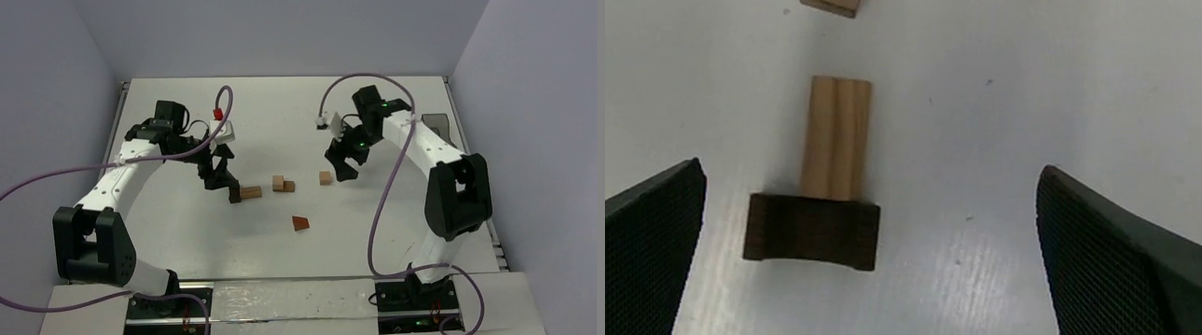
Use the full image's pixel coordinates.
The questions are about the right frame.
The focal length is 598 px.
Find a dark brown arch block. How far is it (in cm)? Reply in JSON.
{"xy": [811, 232], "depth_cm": 28.1}
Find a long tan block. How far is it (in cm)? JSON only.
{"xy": [837, 137], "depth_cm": 29.0}
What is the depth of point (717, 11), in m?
0.31
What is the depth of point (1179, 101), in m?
0.33
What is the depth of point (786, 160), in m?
0.30
